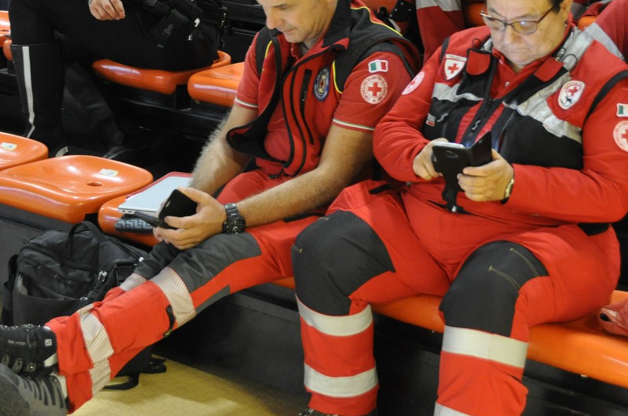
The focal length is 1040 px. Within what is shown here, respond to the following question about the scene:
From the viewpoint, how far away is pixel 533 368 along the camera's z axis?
2129 millimetres

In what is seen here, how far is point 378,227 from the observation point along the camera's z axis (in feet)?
7.31

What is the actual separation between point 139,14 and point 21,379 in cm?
153

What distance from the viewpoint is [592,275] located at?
206cm

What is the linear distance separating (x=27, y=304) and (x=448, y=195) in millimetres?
1093

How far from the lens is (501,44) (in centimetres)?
211

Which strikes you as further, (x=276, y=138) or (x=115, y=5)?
(x=115, y=5)

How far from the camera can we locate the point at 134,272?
2.42m

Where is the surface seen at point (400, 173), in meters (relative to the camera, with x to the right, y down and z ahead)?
(0.18, -0.07, 2.21)

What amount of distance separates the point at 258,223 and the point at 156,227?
9.2 inches

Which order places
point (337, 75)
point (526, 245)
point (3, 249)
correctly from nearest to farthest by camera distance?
point (526, 245), point (337, 75), point (3, 249)

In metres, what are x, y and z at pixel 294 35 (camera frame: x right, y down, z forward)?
(-0.04, -0.40, 2.43)

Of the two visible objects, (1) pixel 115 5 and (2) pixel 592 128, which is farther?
(1) pixel 115 5

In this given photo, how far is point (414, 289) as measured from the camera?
2245 mm

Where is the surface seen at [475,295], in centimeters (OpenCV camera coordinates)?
(31, 17, 196)

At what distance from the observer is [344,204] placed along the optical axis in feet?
7.61

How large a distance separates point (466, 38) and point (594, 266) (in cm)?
58

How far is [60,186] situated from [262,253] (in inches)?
30.0

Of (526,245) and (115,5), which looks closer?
(526,245)

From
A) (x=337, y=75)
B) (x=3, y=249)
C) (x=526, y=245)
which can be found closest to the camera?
(x=526, y=245)

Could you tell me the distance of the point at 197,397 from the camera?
253 centimetres

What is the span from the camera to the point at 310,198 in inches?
95.9

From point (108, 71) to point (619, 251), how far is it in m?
1.87
